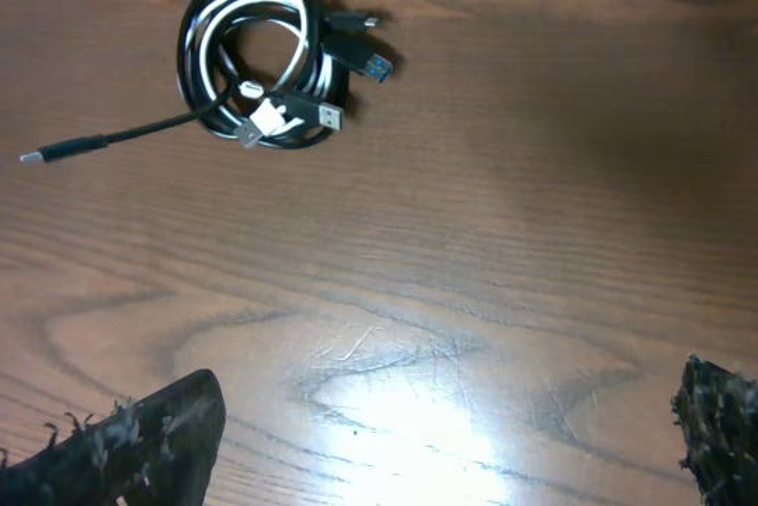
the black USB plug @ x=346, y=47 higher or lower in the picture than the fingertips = higher
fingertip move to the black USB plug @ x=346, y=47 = 0.052 meters left, 0.069 meters up and 0.196 meters forward
